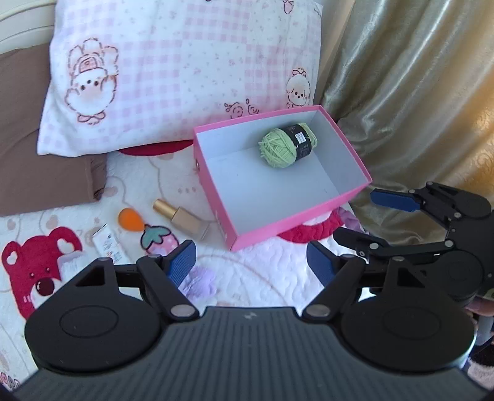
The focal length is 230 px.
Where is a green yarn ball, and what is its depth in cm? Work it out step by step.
Pixel: (287, 145)
Opposite edges: (278, 128), (296, 160)
Size in the image = sqrt((296 - 278)^2 + (160 - 128)^2) = 37 px
True size ≈ 7.6 cm
Depth = focal length * true size / size in the image = 230 * 7.6 / 37 = 47.2 cm
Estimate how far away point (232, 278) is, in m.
0.378
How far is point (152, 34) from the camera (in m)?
0.305
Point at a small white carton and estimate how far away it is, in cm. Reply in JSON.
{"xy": [108, 247], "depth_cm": 34.2}
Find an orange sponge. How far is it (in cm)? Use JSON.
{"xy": [130, 219], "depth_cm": 36.3}
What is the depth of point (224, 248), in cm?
40.2
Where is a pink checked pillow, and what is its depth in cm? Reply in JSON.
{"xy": [185, 62], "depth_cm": 37.3}
